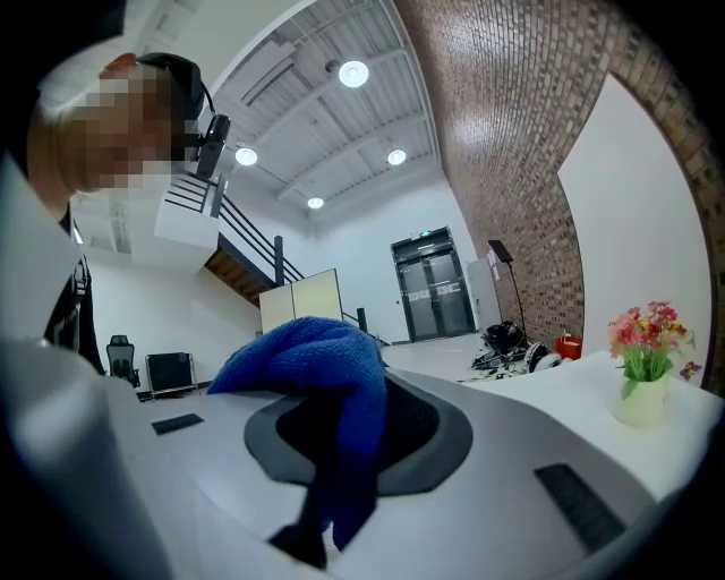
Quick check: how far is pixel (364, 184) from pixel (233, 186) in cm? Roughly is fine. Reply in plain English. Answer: Roughly 476 cm.
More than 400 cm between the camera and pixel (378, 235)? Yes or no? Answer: yes
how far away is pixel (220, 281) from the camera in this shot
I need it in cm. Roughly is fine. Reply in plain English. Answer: It's about 368 cm away.
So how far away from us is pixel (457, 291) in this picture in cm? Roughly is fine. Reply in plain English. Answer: Looks like 487 cm.
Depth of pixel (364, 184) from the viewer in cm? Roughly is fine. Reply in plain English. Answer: About 632 cm from the camera.
